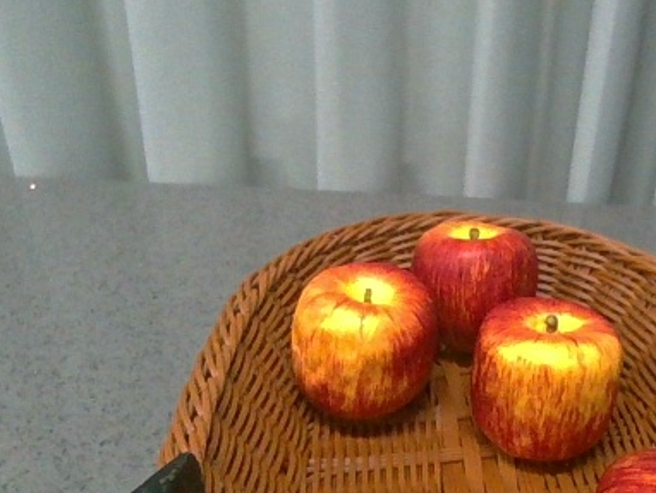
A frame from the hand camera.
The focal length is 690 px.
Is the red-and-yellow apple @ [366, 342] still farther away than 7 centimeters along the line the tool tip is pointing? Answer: yes
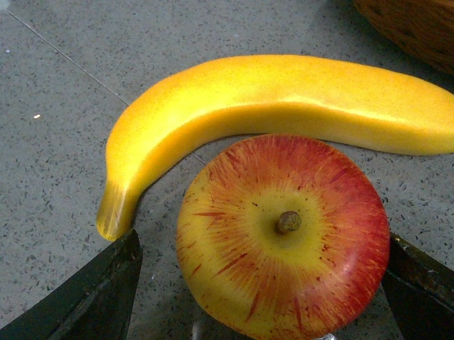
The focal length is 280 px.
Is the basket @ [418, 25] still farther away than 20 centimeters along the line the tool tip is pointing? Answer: no
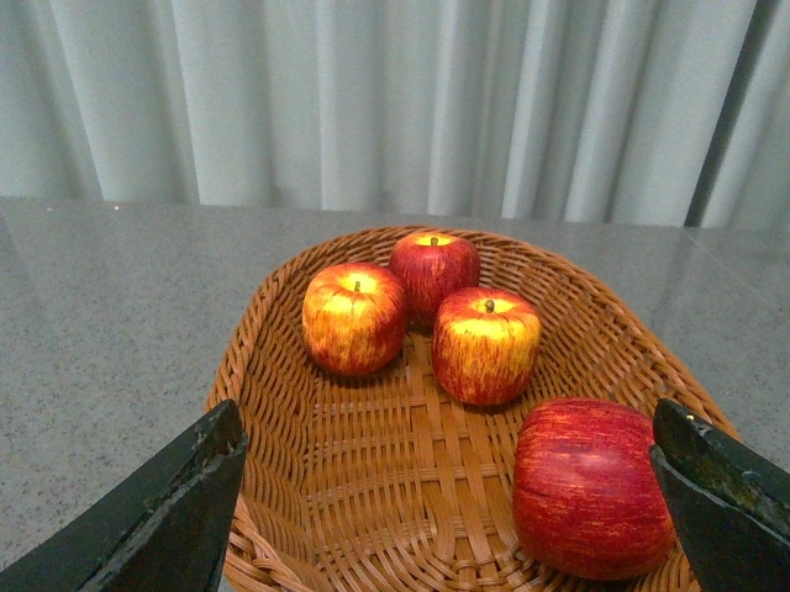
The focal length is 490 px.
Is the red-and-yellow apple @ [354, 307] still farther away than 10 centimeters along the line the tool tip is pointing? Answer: yes
